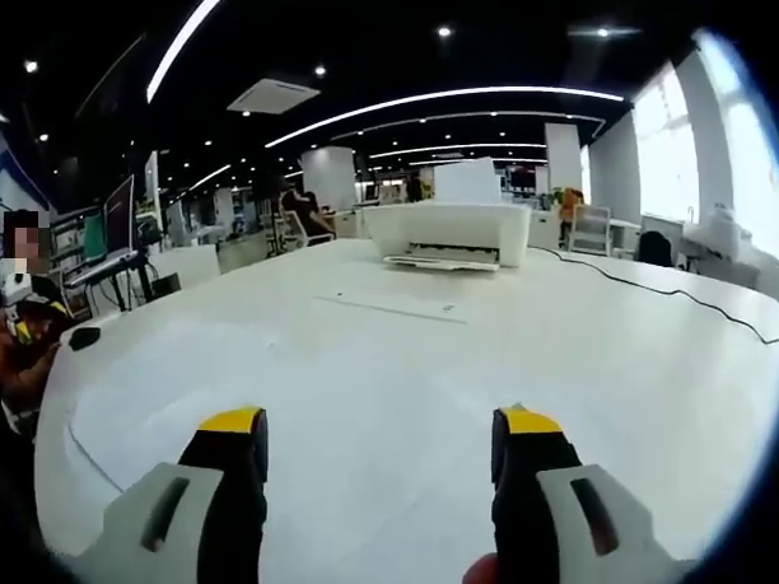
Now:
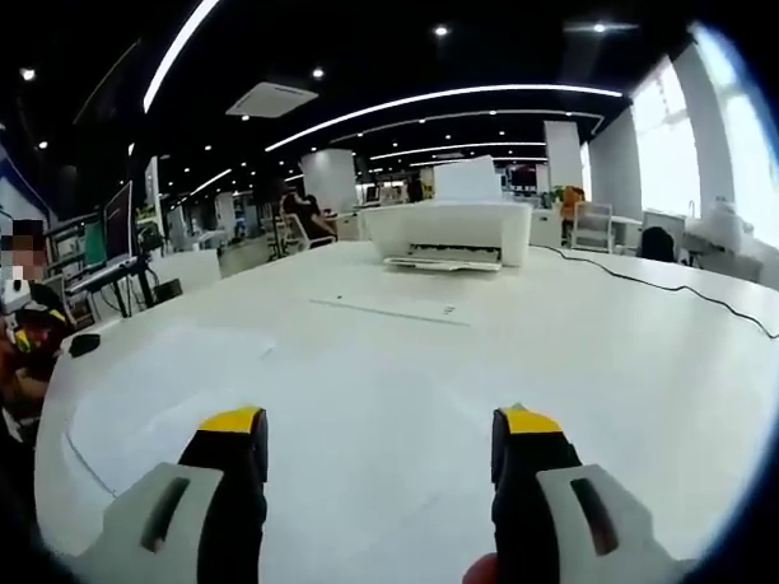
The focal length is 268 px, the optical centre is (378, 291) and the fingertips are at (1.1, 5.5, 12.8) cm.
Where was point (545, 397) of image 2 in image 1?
[544, 396]
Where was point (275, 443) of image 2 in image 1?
[275, 442]
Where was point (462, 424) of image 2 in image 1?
[462, 423]
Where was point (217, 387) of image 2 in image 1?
[217, 383]
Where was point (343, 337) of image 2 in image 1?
[344, 333]
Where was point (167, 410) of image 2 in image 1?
[167, 405]
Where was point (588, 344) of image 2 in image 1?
[584, 344]
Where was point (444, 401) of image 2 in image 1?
[445, 397]
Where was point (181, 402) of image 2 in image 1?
[181, 397]
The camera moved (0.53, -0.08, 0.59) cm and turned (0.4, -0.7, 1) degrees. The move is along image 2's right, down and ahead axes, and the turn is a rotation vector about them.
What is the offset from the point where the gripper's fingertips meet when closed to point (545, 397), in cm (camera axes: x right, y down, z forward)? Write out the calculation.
Match in image 1: (544, 396)
Lens distortion: too large to triangulate
Estimated depth: about 18.5 cm
Right of the camera: about 14.4 cm
Down from the camera: about 9.1 cm
Offset = (right, down, depth) - fingertips = (14.4, 9.1, 18.5) - (1.1, 5.5, 12.8) = (13.3, 3.6, 5.7) cm
Between the fingers? no
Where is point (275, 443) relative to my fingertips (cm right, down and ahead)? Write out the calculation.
Match in image 1: (275, 442)
Lens distortion: too large to triangulate
Estimated depth: about 17.2 cm
Right of the camera: about -7.9 cm
Down from the camera: about 11.7 cm
Offset = (right, down, depth) - fingertips = (-7.9, 11.7, 17.2) - (1.1, 5.5, 12.8) = (-9.0, 6.2, 4.4) cm
Between the fingers? no
